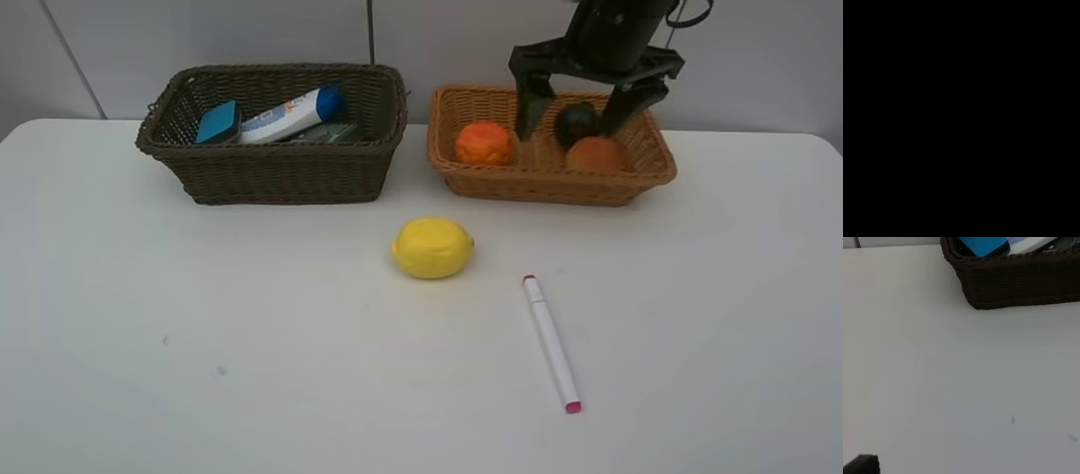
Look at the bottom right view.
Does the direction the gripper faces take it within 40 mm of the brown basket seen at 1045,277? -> no
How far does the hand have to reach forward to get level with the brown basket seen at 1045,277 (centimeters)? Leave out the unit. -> 37.3
